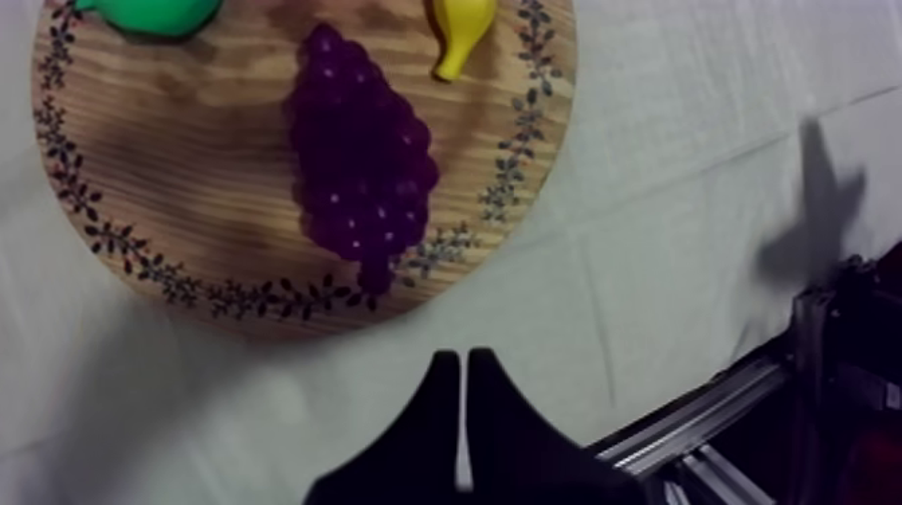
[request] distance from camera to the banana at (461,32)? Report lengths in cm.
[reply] About 25.9 centimeters.
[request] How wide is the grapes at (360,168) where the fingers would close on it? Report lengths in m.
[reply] I'd put it at 0.063 meters.
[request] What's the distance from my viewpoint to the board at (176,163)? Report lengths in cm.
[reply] Its depth is about 25.8 centimeters.
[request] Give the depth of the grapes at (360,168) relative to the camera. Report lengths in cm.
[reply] Roughly 23.0 centimeters from the viewpoint.
